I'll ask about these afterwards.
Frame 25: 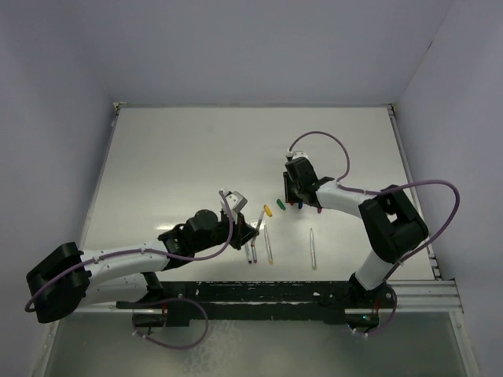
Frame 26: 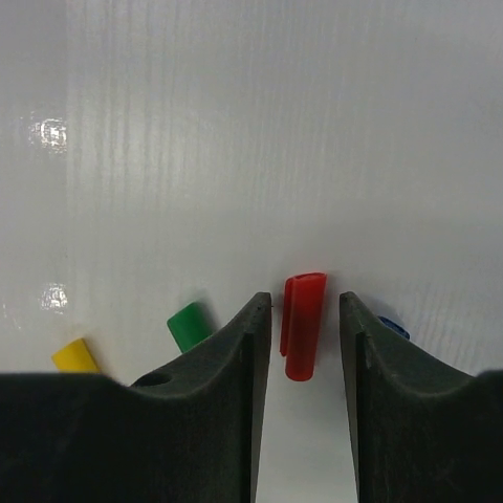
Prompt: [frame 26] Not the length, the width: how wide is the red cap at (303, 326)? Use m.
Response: 0.014 m.

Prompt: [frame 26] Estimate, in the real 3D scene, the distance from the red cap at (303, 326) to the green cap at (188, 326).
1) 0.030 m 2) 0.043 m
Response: 2

